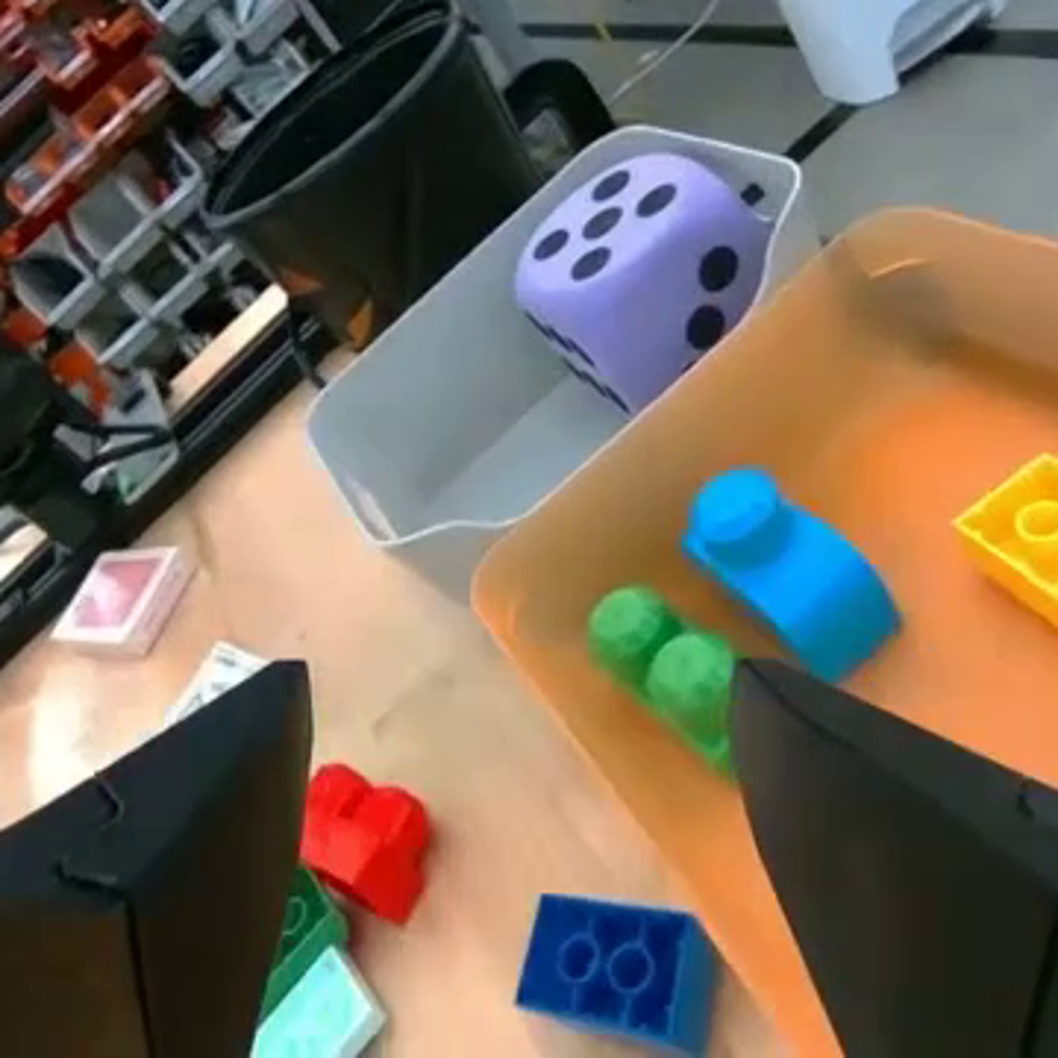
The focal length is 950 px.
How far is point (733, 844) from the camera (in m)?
0.272
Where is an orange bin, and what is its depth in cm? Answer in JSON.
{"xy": [968, 348], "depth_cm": 30.9}
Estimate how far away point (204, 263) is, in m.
2.085
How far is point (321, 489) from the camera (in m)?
0.544
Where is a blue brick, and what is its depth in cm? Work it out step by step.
Location: (621, 965)
Endpoints: (531, 945), (713, 991)
Size in pixels = sqrt((713 - 531)^2 + (991 - 945)^2) = 188 px
Physical size ≈ 5.0 cm
Depth = focal length * physical size / size in pixels = 950 * 5.0 / 188 = 25.3 cm
